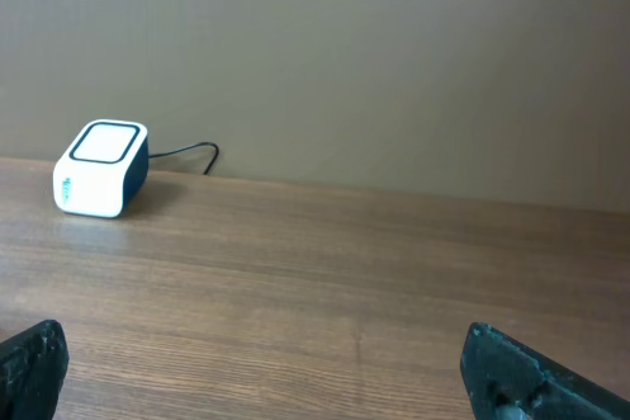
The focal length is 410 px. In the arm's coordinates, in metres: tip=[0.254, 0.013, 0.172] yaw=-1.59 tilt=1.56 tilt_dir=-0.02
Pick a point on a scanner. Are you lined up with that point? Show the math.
Scanner: at (100, 170)
Where the gripper would land if lowered straight down: below the picture
Offset right in the picture ≈ -0.189 m
Offset up in the picture ≈ 0.380 m
Picture right, in the arm's axes = (cos(yaw), sin(yaw)) = (cos(-1.59), sin(-1.59)) = (-0.019, -1.000)
Picture up, in the arm's axes = (-sin(yaw), cos(yaw)) = (1.000, -0.019)
Move = offset right · picture right + offset up · picture up = -0.189 · (-0.019, -1.000) + 0.380 · (1.000, -0.019) = (0.384, 0.182) m
Target = tip + move = (0.254, 0.013) + (0.384, 0.182) = (0.638, 0.195) m
Length of the move = √(0.384² + 0.182²) = 0.425 m
Lined up (within 0.02 m)? 0.425 ≥ 0.02, so no
